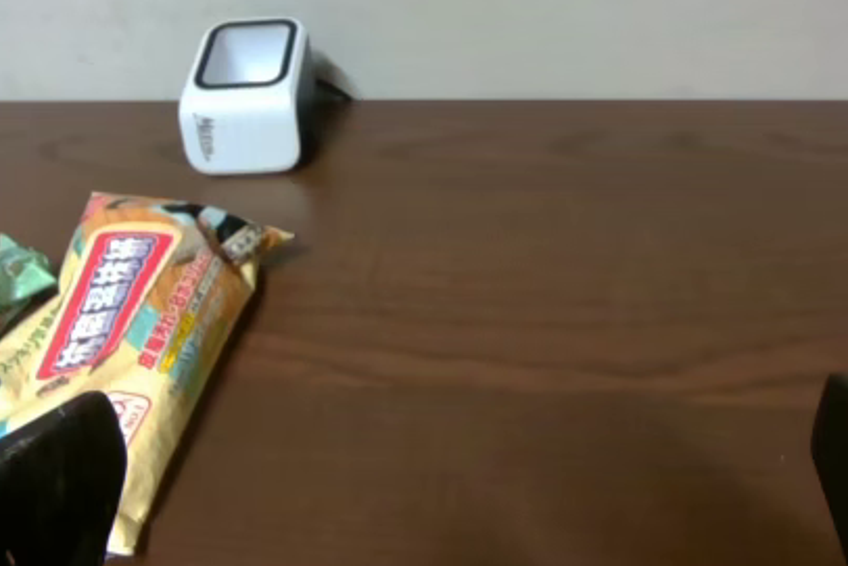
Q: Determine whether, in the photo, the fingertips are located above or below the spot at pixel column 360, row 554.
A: Above.
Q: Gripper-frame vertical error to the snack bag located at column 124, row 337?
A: Down: 110 millimeters.
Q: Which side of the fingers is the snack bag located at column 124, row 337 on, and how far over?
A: Left: 149 millimeters.
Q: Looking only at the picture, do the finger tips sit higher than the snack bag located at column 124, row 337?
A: No.
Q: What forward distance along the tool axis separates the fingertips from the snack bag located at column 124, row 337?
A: 177 millimeters.
